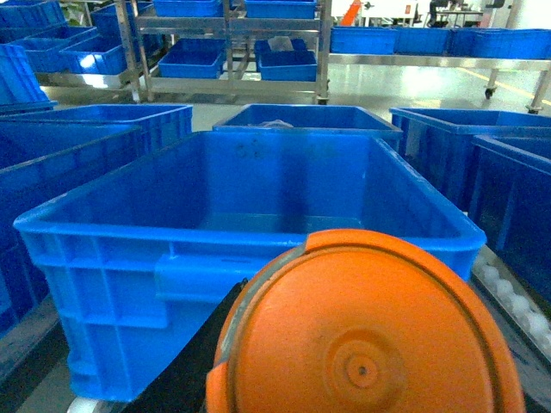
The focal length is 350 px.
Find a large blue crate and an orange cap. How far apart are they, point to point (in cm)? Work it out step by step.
Large blue crate: pixel (140, 249), depth ≈ 22.8 cm
Orange cap: pixel (355, 323), depth ≈ 7.3 cm
Difference in the image plane ≈ 10.8 cm
Depth difference = 22.8 - 7.3 = 15.5 cm
Straight-line distance = √(difference in the image plane² + depth difference²) = √(10.8² + 15.5²) = 18.9 cm
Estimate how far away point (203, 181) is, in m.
0.620
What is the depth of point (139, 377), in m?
0.278
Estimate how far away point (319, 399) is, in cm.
6.9
